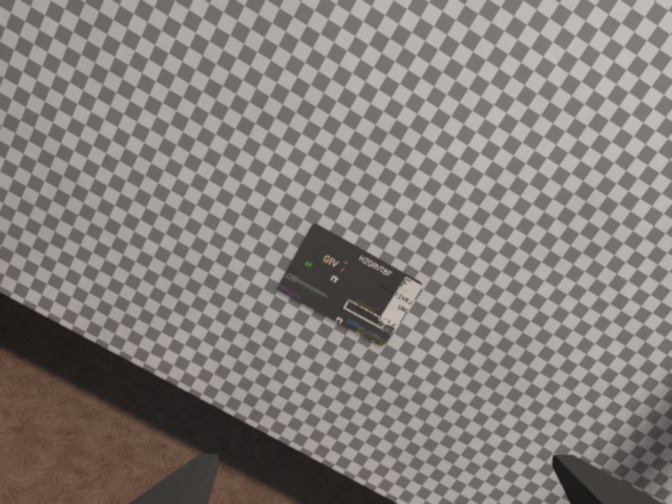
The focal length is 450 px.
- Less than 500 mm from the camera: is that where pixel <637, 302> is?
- yes
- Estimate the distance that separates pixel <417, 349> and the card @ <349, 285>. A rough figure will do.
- 68 mm
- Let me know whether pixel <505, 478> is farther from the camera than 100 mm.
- yes
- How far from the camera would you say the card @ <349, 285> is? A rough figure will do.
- 306 mm
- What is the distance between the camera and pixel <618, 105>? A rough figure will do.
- 275 mm
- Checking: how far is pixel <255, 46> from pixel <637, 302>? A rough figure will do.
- 301 mm
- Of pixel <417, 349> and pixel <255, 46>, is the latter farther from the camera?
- no
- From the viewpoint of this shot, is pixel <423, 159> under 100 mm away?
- no
